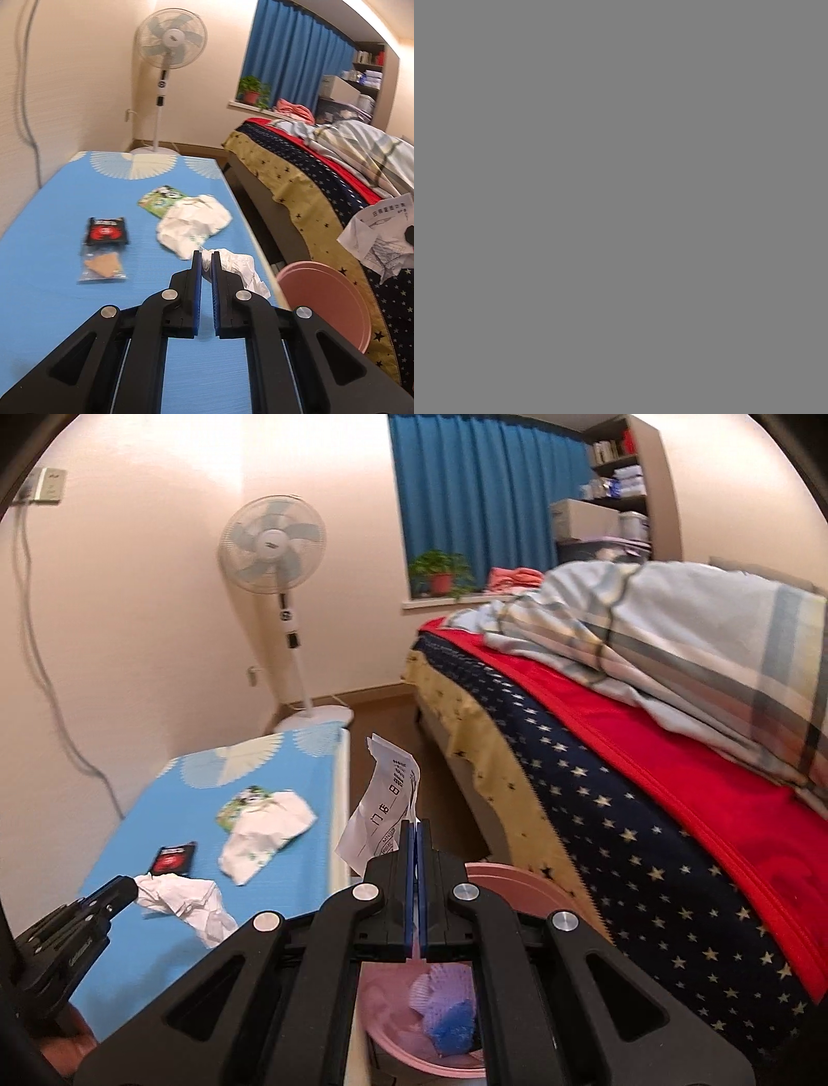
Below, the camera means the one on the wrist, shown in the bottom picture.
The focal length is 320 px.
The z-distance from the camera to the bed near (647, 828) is 18.6 cm.
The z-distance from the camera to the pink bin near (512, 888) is 34.5 cm.
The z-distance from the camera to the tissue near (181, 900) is 17.2 cm.
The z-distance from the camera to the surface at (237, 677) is 110.9 cm.
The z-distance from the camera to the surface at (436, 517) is 175.8 cm.
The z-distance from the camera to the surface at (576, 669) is 39.5 cm.
